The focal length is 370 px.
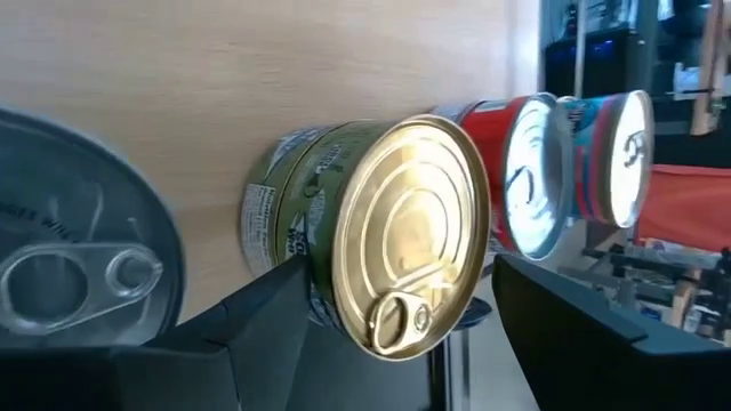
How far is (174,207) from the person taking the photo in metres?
0.137

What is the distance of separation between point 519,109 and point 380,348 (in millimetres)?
131

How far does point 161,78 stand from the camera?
12.9cm

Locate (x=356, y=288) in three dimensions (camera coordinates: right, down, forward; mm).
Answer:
(-5, 26, 114)

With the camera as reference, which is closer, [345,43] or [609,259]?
[345,43]

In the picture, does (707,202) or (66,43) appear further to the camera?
(707,202)

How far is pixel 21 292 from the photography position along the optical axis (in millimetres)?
87

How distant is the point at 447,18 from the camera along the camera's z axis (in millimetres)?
231

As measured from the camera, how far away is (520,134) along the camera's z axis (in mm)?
178

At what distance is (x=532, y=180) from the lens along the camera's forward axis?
19.3 centimetres

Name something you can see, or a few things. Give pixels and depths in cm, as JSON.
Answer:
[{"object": "gold lid", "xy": [417, 233], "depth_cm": 13.3}]

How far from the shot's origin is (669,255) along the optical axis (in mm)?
3221

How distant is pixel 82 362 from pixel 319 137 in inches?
4.51

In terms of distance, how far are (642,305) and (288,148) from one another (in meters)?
3.563

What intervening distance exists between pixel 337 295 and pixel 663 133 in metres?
3.040

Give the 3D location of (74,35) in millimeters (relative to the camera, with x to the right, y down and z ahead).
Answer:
(-91, -52, 112)

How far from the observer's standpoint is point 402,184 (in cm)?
12.5
